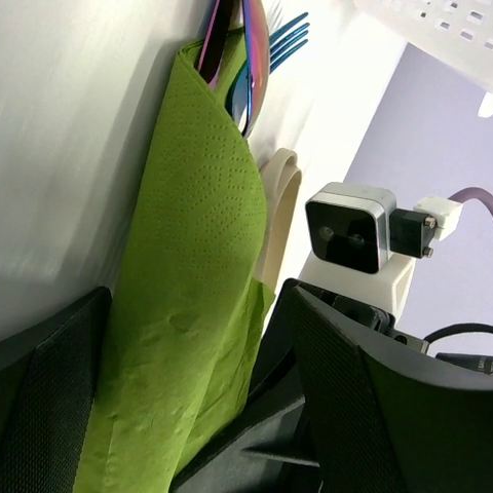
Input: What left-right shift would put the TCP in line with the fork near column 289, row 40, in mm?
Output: 47 mm to the right
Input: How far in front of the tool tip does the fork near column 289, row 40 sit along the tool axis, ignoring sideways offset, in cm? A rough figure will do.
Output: Roughly 13 cm
